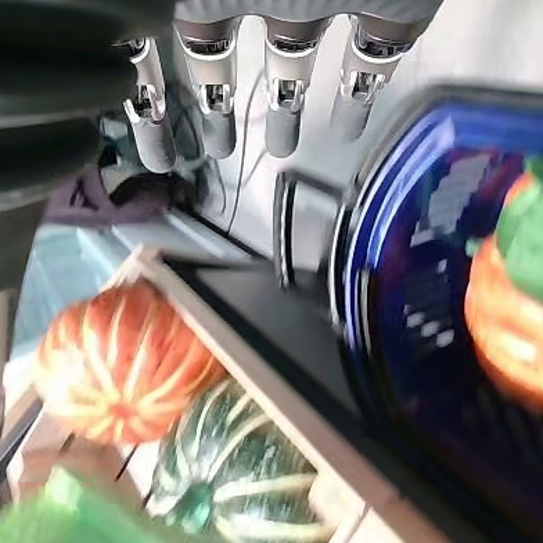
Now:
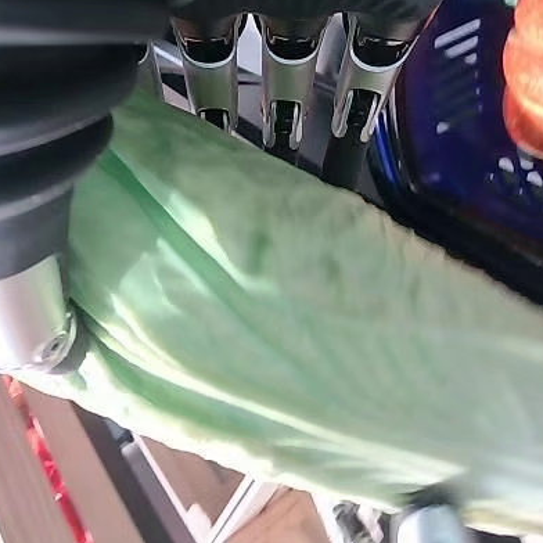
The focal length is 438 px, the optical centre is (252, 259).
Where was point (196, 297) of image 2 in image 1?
out of view
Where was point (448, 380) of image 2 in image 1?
out of view
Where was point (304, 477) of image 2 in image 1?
out of view
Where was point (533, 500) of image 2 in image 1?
out of view
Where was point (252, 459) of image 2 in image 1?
out of view
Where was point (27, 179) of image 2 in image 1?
on the gripper
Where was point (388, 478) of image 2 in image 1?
out of view
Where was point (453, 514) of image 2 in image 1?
out of view
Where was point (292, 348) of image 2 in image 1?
out of view
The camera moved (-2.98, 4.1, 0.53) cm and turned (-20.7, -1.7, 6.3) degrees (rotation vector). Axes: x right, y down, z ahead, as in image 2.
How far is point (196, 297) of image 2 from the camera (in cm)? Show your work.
Same point in image 1: out of view, so can't triangulate
Depth by eye ≈ 9.3 cm
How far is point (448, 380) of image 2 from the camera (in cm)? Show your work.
Same point in image 1: out of view, so can't triangulate
Depth by eye ≈ 10.9 cm
